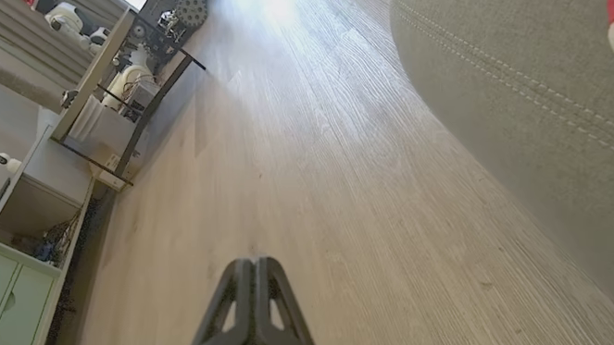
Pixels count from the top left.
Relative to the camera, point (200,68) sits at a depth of 2.424 meters.
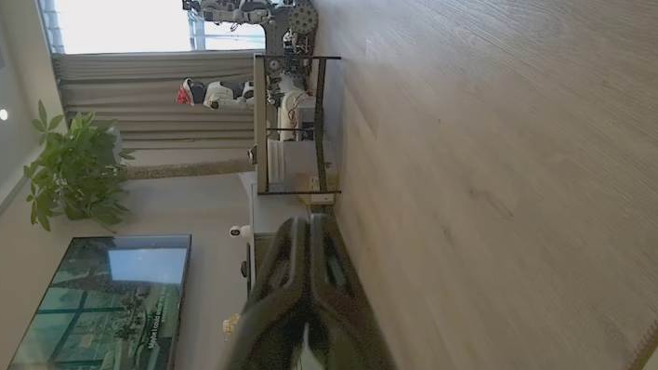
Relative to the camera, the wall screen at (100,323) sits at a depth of 2.311 meters.
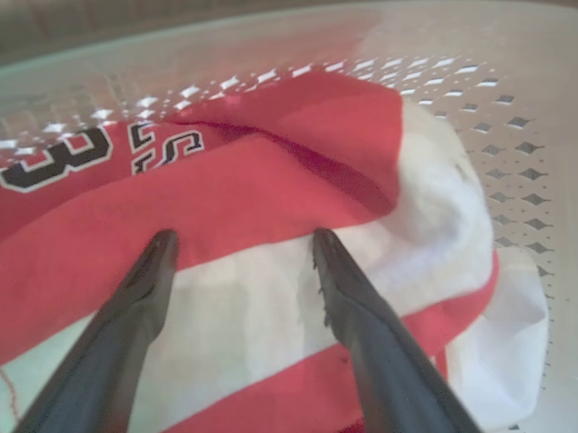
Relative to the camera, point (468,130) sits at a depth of 0.158 meters.
